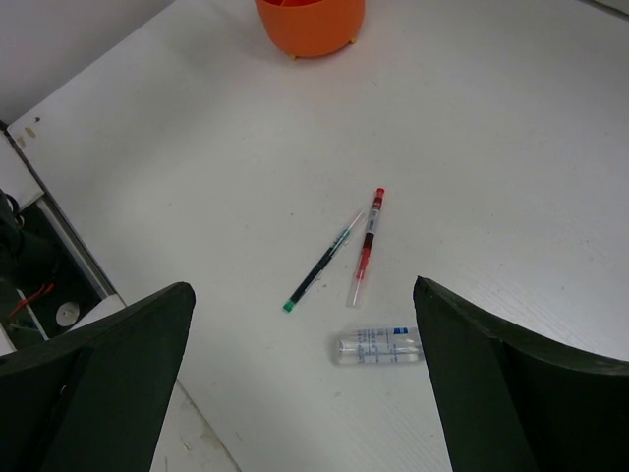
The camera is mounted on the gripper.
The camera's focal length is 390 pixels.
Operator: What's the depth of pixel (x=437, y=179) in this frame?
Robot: 0.449 m
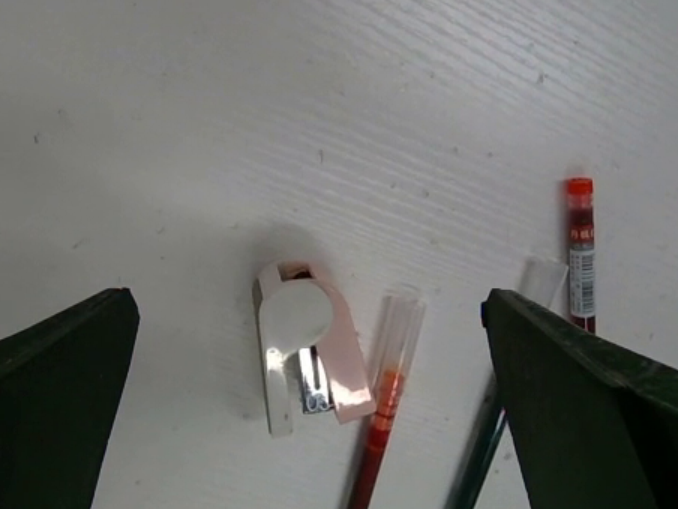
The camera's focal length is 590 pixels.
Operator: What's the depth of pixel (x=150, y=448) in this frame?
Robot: 0.237 m
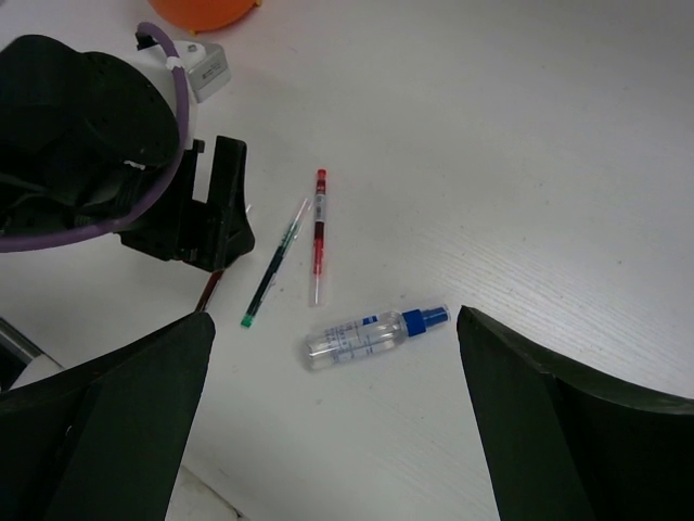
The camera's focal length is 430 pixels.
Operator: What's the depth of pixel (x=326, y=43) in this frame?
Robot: 0.493 m
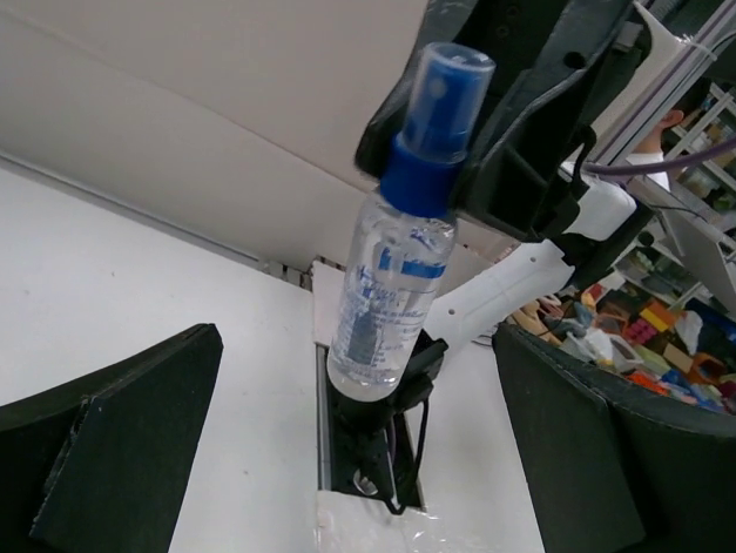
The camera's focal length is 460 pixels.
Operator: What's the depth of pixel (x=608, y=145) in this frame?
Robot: 0.700 m
